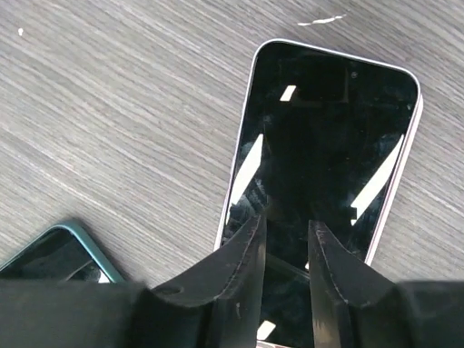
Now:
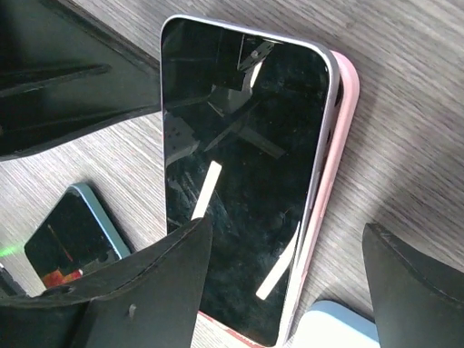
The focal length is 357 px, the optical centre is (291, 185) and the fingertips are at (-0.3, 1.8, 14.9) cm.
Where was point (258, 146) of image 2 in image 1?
[346, 152]
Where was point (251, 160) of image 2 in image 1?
[337, 165]
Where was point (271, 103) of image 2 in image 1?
[363, 114]
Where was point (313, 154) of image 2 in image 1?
[397, 156]
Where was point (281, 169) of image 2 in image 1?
[366, 171]
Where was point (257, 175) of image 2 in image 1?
[342, 179]
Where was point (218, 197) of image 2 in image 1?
[292, 205]
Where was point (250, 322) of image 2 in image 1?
[307, 331]
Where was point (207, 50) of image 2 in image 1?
[307, 69]
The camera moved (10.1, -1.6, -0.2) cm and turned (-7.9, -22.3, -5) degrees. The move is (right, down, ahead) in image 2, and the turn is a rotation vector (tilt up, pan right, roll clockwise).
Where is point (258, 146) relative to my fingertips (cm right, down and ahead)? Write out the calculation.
Same point in image 1: (346, 152)
Lens distortion: small
Without the rotation = (346, 152) rotated by (7.9, 22.3, 5) degrees = (515, 104)
Parallax in x = 515 − 258 = 257 px
Pixels from centre = 515 − 291 = 224 px
Depth = (focal length × move right − pixels from centre × move ahead) / parallax = (357 × 10.1 − 224 × (-0.2)) / 257 = (3605.7 − (-44.8)) / 257 = 3650.5 / 257 = 14.2 cm
Right of the camera = (x − centre x) × depth / focal length = (258 − 291) × 14.2 / 357 = -1.3 cm
Down from the camera = (y − centre y) × depth / focal length = (146 − 185) × 14.2 / 357 = -1.6 cm
From the fingertips = (right, down, depth) − fingertips = (-1.3, -1.6, 14.2) − (-0.3, 1.8, 14.9) = (-1.0, -3.4, -0.7) cm
Is that point where the fingertips would close? no
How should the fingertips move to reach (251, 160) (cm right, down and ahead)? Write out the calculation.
Same point in image 1: (337, 165)
Lens distortion: small
Without the rotation = (337, 165) rotated by (7.9, 22.3, 5) degrees = (501, 119)
Parallax in x = 501 − 251 = 250 px
Pixels from centre = 501 − 291 = 210 px
Depth = (focal length × move right − pixels from centre × move ahead) / parallax = (357 × 10.1 − 210 × (-0.2)) / 250 = (3605.7 − (-42)) / 250 = 3647.7 / 250 = 14.6 cm
Right of the camera = (x − centre x) × depth / focal length = (251 − 291) × 14.6 / 357 = -1.6 cm
Down from the camera = (y − centre y) × depth / focal length = (160 − 185) × 14.6 / 357 = -1.0 cm
From the fingertips = (right, down, depth) − fingertips = (-1.6, -1.0, 14.6) − (-0.3, 1.8, 14.9) = (-1.3, -2.8, -0.3) cm
Is that point where the fingertips would close? no
